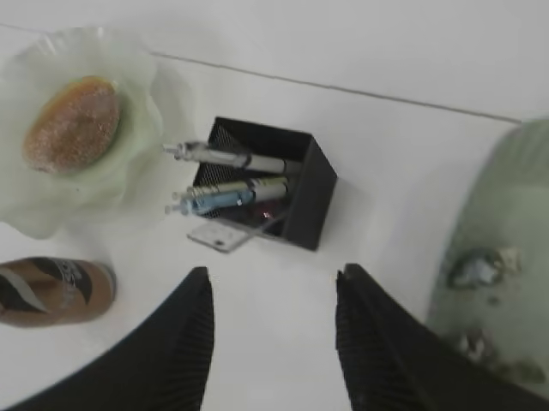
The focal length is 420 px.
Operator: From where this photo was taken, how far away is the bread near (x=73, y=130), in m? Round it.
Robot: 0.40 meters, roughly.
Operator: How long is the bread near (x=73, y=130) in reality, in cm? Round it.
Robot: 11 centimeters or so.
